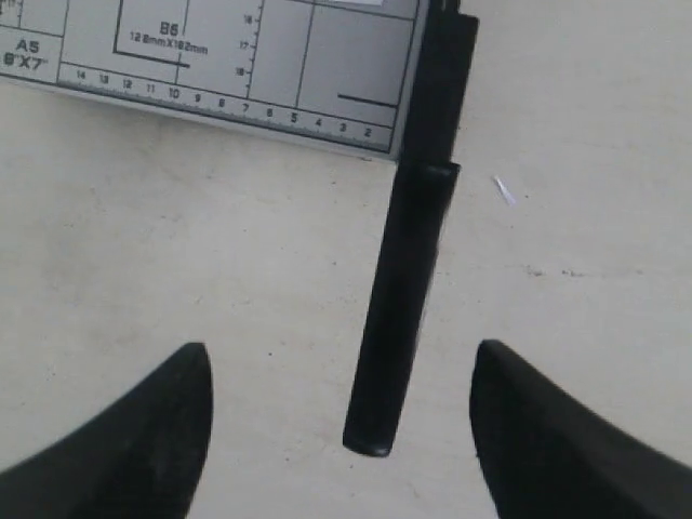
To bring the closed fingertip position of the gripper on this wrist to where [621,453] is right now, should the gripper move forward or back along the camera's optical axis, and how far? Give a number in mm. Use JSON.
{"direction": "back", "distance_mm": 46}

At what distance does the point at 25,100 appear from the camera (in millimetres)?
269

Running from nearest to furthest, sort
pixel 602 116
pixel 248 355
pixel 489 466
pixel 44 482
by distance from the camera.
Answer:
pixel 44 482, pixel 489 466, pixel 602 116, pixel 248 355

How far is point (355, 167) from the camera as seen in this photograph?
9.95 inches

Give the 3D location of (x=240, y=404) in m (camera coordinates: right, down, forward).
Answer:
(-0.052, 0.084, 0.266)

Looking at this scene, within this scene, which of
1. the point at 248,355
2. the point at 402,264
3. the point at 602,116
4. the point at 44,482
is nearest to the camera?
the point at 44,482

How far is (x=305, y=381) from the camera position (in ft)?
0.860

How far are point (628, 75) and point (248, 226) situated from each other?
0.186 metres

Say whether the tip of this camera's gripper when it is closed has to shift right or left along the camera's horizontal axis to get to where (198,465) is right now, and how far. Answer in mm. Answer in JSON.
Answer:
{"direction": "left", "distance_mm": 29}

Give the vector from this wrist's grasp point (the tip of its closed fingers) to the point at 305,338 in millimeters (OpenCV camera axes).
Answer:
(-18, 18, 141)

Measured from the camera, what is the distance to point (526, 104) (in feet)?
0.793

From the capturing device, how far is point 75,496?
63 mm

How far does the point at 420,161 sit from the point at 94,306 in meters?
0.190

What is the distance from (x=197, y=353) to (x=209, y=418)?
1.6cm

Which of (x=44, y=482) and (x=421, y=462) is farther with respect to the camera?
(x=421, y=462)

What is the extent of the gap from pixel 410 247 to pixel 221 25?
121mm

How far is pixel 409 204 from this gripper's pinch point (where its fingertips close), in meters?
0.071

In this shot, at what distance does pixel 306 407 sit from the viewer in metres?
0.263

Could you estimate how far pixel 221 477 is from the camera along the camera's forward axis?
0.270 m

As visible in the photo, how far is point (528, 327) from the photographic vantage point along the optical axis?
0.815 feet

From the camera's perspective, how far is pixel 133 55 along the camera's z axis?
0.725ft

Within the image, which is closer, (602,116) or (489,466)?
(489,466)

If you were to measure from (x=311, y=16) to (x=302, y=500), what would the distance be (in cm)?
22.4

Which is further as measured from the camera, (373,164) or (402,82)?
(373,164)

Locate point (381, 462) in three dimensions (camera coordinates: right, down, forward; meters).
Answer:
(0.018, 0.110, 0.260)

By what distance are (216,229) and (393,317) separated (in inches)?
4.74

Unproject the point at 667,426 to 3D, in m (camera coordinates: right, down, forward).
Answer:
(0.147, 0.086, 0.244)
